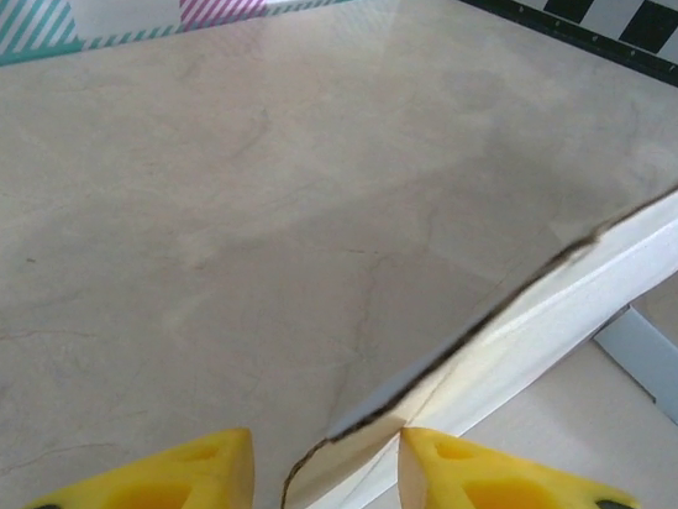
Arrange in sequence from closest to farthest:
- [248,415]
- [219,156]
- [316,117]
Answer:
[248,415] < [219,156] < [316,117]

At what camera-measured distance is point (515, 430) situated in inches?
9.29

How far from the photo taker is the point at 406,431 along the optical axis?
8.7 centimetres

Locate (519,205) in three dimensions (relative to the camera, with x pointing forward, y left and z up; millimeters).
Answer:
(343, -125, 34)

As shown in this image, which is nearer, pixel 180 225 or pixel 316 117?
pixel 180 225

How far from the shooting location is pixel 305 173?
32.2cm

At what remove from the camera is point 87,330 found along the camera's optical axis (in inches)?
8.89

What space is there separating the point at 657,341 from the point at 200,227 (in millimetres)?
253

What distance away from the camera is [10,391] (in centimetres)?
20.2

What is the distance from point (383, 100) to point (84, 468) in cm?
32.4

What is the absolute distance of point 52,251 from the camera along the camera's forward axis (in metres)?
0.249

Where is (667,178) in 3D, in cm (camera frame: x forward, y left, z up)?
(39.9, -26.4, 6.1)

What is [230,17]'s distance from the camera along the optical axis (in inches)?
17.87

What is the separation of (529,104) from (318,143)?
0.207 m

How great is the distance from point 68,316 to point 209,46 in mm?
263

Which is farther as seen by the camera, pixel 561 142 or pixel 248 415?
pixel 561 142

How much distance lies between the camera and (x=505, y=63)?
0.470 meters
